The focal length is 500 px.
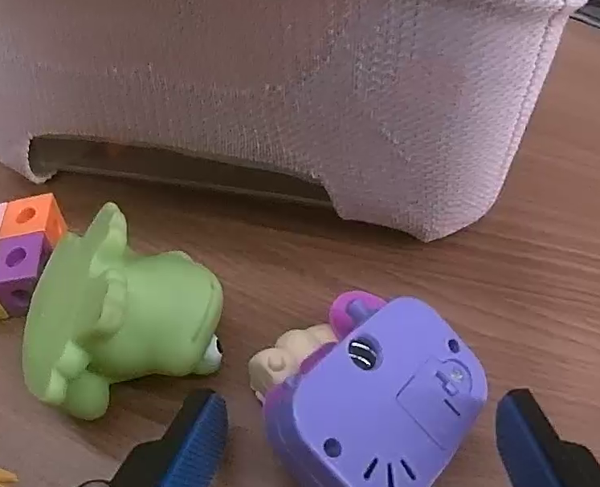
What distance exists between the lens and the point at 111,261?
0.400 ft

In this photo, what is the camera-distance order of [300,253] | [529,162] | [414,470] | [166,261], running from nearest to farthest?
1. [414,470]
2. [166,261]
3. [300,253]
4. [529,162]

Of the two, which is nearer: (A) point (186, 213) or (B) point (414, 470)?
(B) point (414, 470)

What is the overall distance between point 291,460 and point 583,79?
32.0 cm

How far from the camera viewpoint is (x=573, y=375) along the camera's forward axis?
0.139 m

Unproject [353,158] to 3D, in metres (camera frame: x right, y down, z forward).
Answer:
(0.016, -0.026, 0.149)

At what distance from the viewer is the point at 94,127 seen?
0.526 ft

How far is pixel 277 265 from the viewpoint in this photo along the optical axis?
0.561 ft

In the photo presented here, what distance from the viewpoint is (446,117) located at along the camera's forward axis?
13.0 cm

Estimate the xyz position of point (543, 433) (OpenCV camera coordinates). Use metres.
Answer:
(0.049, 0.039, 0.087)

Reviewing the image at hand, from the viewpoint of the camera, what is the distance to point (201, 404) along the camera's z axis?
0.357 ft

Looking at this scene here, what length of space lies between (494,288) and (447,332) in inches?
2.07

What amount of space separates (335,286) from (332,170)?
0.039 meters

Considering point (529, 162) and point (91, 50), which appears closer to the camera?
point (91, 50)

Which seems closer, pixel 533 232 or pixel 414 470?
pixel 414 470

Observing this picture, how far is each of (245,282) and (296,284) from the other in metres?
0.017

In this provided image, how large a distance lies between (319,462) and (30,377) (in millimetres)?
81

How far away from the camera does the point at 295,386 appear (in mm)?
103

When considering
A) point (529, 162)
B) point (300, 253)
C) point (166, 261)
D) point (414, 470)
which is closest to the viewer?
point (414, 470)

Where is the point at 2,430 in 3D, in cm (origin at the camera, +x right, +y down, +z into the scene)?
(-9.5, 5.6, 12.5)

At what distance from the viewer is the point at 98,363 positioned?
0.375 feet

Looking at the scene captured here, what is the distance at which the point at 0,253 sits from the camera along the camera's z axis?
14.8cm

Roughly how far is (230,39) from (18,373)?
12.1 cm
